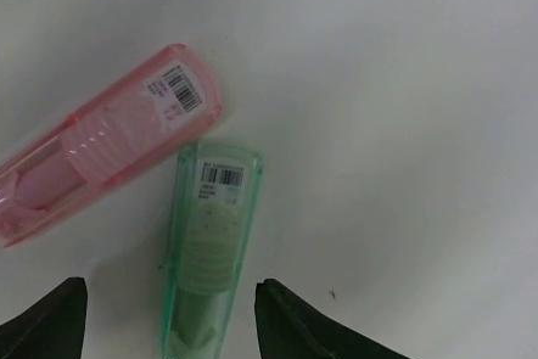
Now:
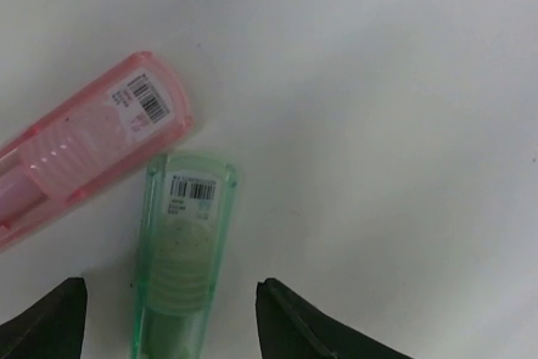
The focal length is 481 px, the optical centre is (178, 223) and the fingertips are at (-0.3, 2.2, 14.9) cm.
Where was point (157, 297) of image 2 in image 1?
[187, 277]
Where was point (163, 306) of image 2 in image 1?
[192, 285]
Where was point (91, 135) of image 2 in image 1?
[128, 123]
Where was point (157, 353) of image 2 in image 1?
[186, 330]
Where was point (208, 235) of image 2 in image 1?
[236, 219]
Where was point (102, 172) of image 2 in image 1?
[138, 158]
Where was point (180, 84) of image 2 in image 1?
[211, 75]
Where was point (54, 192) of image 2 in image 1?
[92, 178]
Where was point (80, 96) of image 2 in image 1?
[118, 86]
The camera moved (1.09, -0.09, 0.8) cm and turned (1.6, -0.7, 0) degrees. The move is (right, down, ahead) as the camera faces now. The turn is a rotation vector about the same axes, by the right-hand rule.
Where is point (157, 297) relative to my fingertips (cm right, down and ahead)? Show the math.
Same point in image 1: (187, 277)
Lens distortion: small
Without the rotation = (187, 277) rotated by (-1.6, 0.7, 0) degrees = (193, 291)
Parallax in x = 193 - 157 = 36 px
Pixels from centre = 193 - 178 = 15 px
Depth = (focal length * move right - pixels from centre * move ahead) / parallax = (481 * 1.09 - 15 * 0.8) / 36 = (524.29 - 12) / 36 = 512.29 / 36 = 14.2 cm
Right of the camera = (x - centre x) * depth / focal length = (157 - 178) * 14.2 / 481 = -0.6 cm
Down from the camera = (y - centre y) * depth / focal length = (297 - 223) * 14.2 / 481 = 2.2 cm
Offset = (right, down, depth) - fingertips = (-0.6, 2.2, 14.2) - (-0.3, 2.2, 14.9) = (-0.3, 0.0, -0.7) cm
Between the fingers? yes
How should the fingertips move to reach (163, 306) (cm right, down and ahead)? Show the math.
Same point in image 1: (192, 285)
Lens distortion: small
Without the rotation = (192, 285) rotated by (-1.6, 0.7, 0) degrees = (198, 299)
Parallax in x = 198 - 163 = 35 px
Pixels from centre = 198 - 178 = 20 px
Depth = (focal length * move right - pixels from centre * move ahead) / parallax = (481 * 1.09 - 20 * 0.8) / 35 = (524.29 - 16) / 35 = 508.29 / 35 = 14.5 cm
Right of the camera = (x - centre x) * depth / focal length = (163 - 178) * 14.5 / 481 = -0.5 cm
Down from the camera = (y - centre y) * depth / focal length = (306 - 223) * 14.5 / 481 = 2.5 cm
Offset = (right, down, depth) - fingertips = (-0.5, 2.5, 14.5) - (-0.3, 2.2, 14.9) = (-0.2, 0.3, -0.4) cm
Between the fingers? yes
